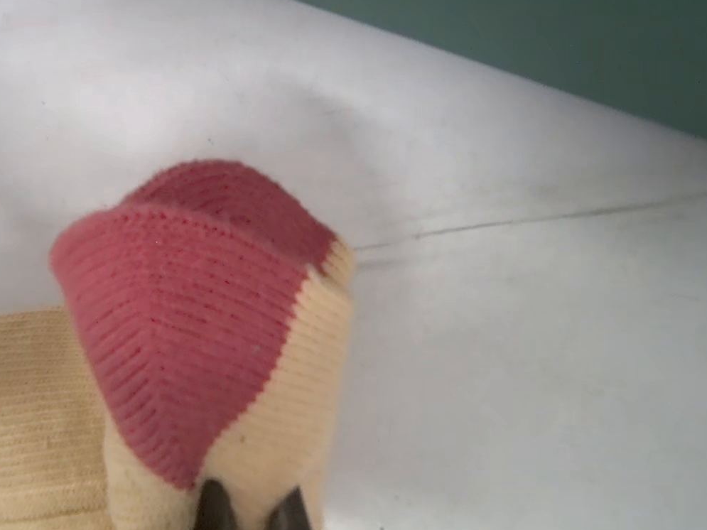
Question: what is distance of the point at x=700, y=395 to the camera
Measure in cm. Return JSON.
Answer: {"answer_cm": 13.8}

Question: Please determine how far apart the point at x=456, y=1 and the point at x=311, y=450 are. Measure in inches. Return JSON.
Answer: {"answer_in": 3.4}

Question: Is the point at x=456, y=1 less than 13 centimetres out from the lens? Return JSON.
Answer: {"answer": true}

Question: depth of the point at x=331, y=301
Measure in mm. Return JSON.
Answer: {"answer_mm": 88}

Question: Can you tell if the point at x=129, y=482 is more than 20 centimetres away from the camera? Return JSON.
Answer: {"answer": false}

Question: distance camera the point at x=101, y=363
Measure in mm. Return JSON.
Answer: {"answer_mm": 75}

